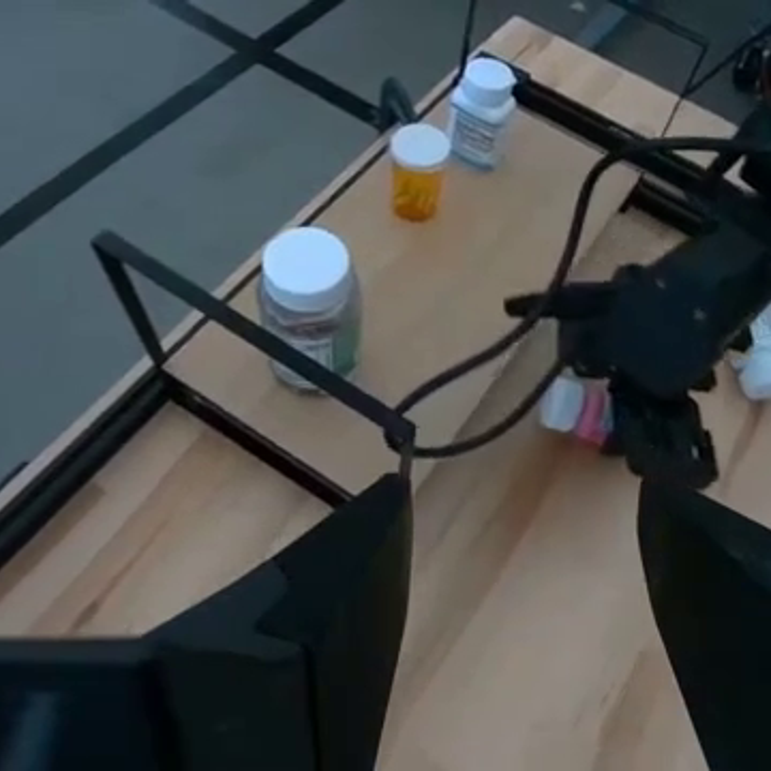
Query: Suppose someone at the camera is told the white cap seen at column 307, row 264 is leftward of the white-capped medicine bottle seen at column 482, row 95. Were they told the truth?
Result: yes
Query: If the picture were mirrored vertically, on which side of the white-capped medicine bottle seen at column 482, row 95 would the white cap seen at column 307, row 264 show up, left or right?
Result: left
